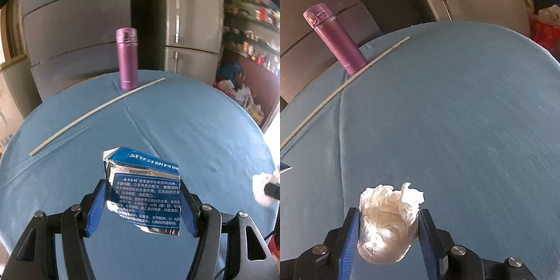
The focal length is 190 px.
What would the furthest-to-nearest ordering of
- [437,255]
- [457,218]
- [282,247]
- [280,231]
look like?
[280,231], [282,247], [457,218], [437,255]

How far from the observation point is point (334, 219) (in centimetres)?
21.7

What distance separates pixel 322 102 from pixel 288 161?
0.19 metres

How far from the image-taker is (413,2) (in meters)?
1.07

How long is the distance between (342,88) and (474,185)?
0.41m

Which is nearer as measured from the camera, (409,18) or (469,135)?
(469,135)

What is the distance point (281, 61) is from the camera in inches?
25.32

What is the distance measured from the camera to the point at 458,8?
69.6 centimetres

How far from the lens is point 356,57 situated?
0.46m

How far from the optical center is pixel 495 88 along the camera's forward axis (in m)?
0.27

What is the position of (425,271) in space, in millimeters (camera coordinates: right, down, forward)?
(10, 118, 147)

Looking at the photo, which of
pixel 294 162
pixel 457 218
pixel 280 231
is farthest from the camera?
pixel 294 162

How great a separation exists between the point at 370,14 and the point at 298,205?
72.6 centimetres

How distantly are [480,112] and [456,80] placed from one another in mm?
88

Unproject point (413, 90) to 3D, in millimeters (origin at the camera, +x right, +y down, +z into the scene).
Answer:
(-9, -86, 333)

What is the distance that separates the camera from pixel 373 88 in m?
0.40

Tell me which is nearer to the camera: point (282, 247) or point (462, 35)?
point (282, 247)

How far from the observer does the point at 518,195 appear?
0.541 ft

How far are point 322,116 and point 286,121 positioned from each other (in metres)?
0.23

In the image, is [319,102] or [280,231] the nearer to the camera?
[280,231]

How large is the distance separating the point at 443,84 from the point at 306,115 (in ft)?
1.24

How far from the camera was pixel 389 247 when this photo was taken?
0.10m

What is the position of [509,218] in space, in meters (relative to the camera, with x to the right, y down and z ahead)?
(0.085, 0.068, 0.154)
